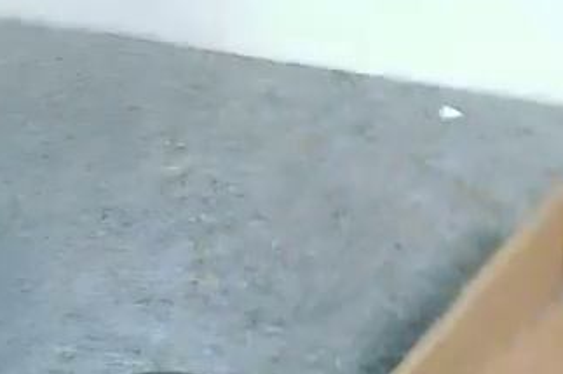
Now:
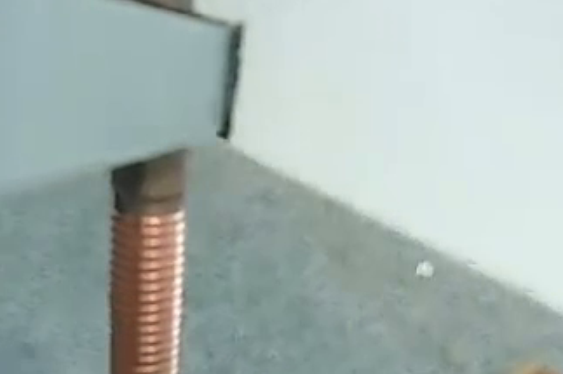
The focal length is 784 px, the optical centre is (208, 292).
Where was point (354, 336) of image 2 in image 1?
[390, 209]
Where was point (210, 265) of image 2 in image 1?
[231, 182]
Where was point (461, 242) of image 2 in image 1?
[484, 77]
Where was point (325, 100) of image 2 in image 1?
out of view
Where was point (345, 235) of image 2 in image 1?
[363, 108]
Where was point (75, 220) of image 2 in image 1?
[92, 179]
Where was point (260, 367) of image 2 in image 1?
[300, 268]
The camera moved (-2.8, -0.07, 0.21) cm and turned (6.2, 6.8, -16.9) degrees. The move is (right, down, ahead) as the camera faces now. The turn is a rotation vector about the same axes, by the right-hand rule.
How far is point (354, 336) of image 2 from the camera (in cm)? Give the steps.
Same point in image 1: (390, 209)
Lens distortion: small
Corrected for the turn = (390, 209) rotated by (-6.2, -6.8, 16.9) degrees = (299, 336)
Disparity in x = 299 - 354 = -55 px
Pixels from centre = 299 - 208 = 91 px
Depth = (focal length · move right - pixels from centre · move ahead) / disparity = (784 · (-2.8) - 91 · 0.21) / (-55) = (-2195.2 - 19.11) / (-55) = -2214.31 / (-55) = 40.3 cm
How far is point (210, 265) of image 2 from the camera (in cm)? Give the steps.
Same point in image 1: (231, 182)
Lens distortion: small
Corrected for the turn = (231, 182) rotated by (-6.2, -6.8, 16.9) degrees = (158, 264)
Disparity in x = 158 - 210 = -52 px
Pixels from centre = 158 - 208 = -50 px
Depth = (focal length · move right - pixels from centre · move ahead) / disparity = (784 · (-2.8) - (-50) · 0.21) / (-52) = (-2195.2 - (-10.5)) / (-52) = -2184.7 / (-52) = 42.0 cm
